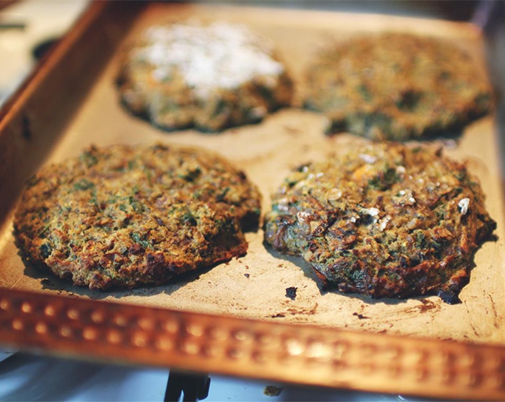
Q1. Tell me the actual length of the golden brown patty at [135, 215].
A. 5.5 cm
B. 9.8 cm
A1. B

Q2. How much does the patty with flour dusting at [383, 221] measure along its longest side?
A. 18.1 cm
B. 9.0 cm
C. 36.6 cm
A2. B

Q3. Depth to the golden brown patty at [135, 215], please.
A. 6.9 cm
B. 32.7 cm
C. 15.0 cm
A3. B

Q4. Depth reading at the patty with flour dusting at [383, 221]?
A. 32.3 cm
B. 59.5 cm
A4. A

